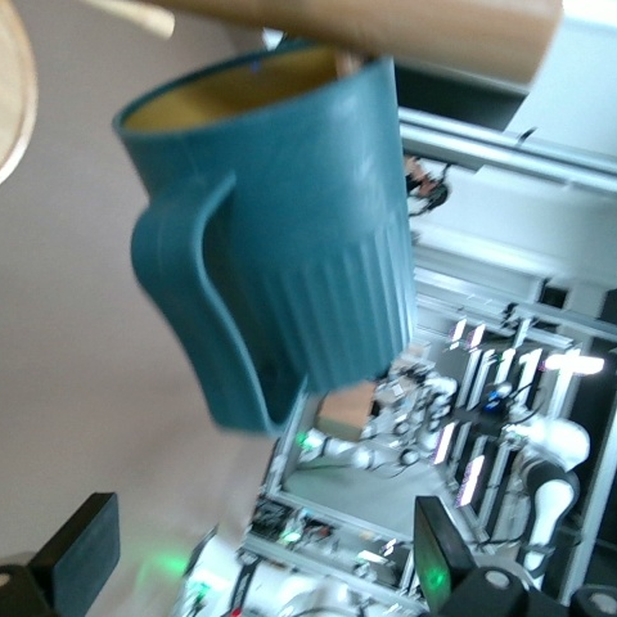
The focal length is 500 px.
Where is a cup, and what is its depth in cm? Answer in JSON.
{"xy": [273, 238], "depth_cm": 12.3}
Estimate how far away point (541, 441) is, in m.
1.101
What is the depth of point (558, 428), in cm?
110.7
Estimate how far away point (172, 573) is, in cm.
107.8
